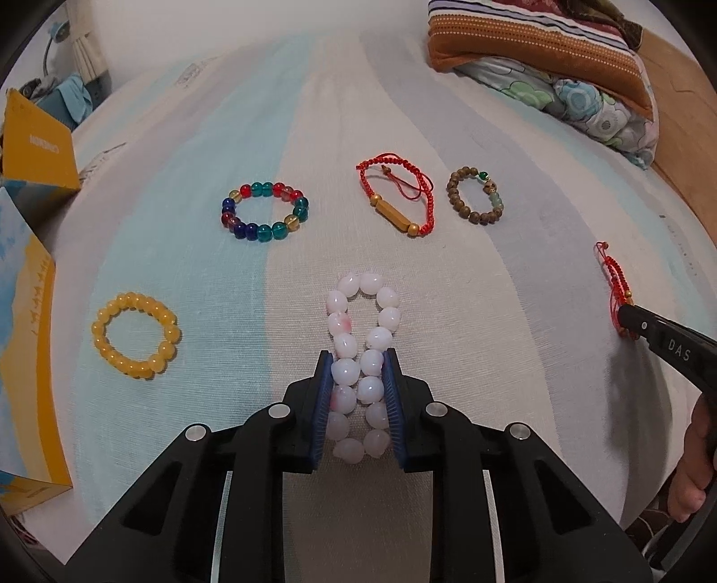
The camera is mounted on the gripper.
Operator: Which is nearest the camera out of the point at (x=434, y=245) and the point at (x=323, y=522)?
Robot: The point at (x=323, y=522)
Operator: whats closer to the camera the point at (x=232, y=400) or the point at (x=307, y=167)
Robot: The point at (x=232, y=400)
Operator: Between the point at (x=580, y=245) and the point at (x=498, y=146), which is nearer the lens?
Robot: The point at (x=580, y=245)
